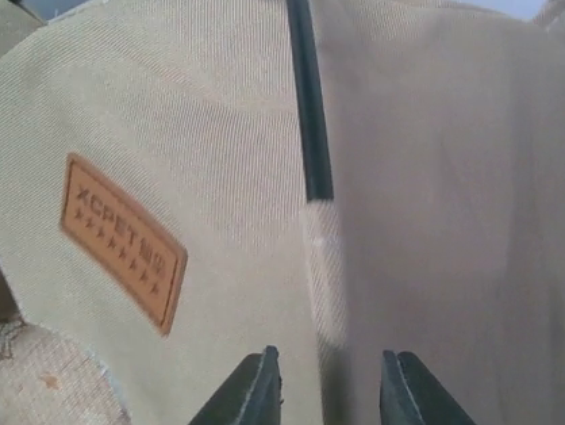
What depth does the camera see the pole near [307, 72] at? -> About 4.8 inches.
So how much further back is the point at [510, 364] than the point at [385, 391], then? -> Looks like 4.1 inches.
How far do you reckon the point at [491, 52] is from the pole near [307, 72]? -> The distance is about 3.7 inches.
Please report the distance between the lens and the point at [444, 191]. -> Somewhere near 6.6 inches.
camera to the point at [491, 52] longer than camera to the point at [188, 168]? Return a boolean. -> true
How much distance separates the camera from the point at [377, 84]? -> Depth: 6.3 inches.
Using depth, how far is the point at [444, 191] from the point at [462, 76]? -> Just about 1.6 inches.
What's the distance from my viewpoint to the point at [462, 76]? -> Maybe 6.9 inches.
